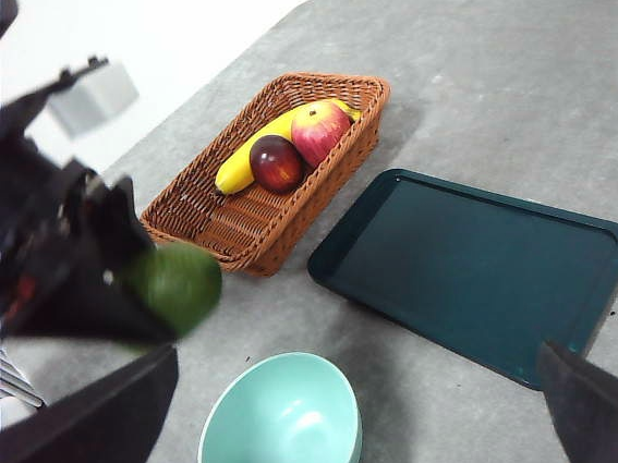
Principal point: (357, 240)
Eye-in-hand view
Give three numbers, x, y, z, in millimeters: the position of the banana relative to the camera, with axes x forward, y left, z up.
(574, 144, 74)
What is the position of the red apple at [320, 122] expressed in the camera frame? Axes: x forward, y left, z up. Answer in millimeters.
(538, 40, 129)
